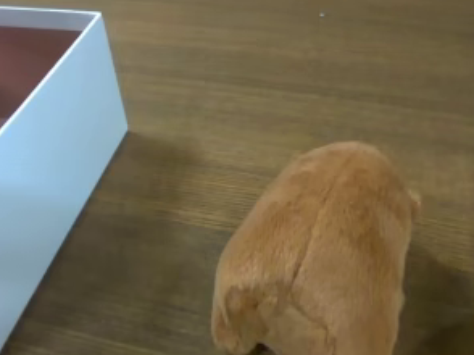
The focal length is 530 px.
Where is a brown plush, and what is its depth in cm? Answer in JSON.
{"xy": [308, 292], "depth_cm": 19.5}
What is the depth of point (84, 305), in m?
0.274
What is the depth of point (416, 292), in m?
0.274
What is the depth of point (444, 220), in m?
0.311
